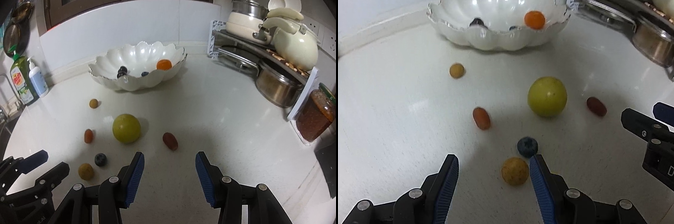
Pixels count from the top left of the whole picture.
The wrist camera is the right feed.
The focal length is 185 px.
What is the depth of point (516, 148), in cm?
19.5
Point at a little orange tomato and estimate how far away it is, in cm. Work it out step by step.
Position in the image: (482, 118)
Edge pixels: (476, 107), (487, 129)
Span in the image = √((487 − 476)² + (129 − 107)²) = 25 px
Physical span ≈ 2.9 cm
Depth = focal length × physical span / span in the image = 185 × 2.9 / 25 = 21.5 cm
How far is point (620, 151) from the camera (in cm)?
18.6
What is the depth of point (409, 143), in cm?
19.7
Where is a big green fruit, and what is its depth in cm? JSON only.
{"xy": [548, 96], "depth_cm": 19.6}
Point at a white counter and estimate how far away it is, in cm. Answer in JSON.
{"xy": [376, 133], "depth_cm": 20.5}
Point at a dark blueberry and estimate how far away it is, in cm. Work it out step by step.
Position in the image: (527, 147)
Edge pixels: (518, 152), (536, 141)
Span in the image = √((536 − 518)² + (152 − 141)²) = 21 px
Physical span ≈ 2.2 cm
Depth = focal length × physical span / span in the image = 185 × 2.2 / 21 = 19.4 cm
